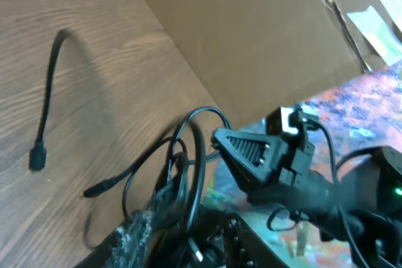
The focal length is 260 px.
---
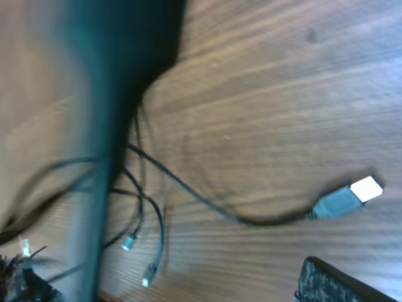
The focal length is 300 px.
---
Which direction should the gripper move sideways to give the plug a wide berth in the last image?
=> left
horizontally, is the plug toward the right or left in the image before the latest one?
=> left
